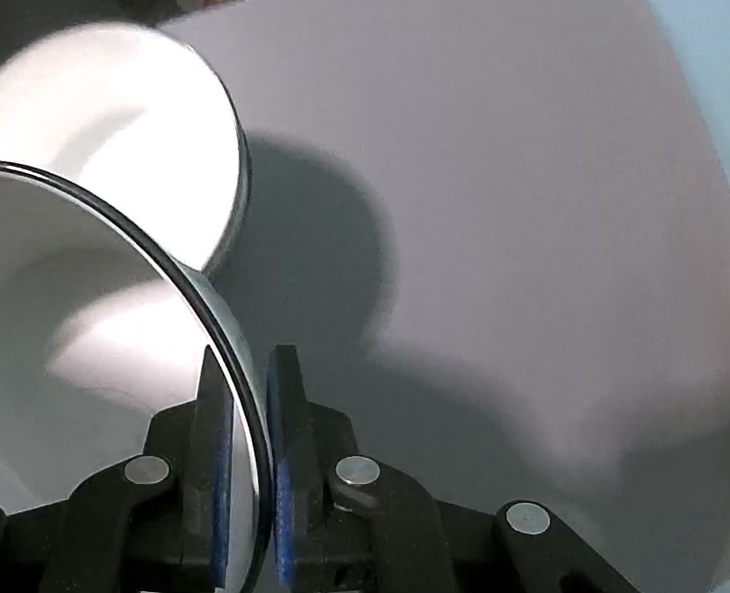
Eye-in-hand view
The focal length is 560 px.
**Looking at this photo, what's the depth of the spot at (723, 281) in millimeters?**
246mm, roughly.

**Looking at this photo, what's the depth of the spot at (633, 382) in millimeters?**
240mm, roughly.

**Looking at this photo, what's the depth of the spot at (352, 101) in millimeters?**
242mm, roughly.

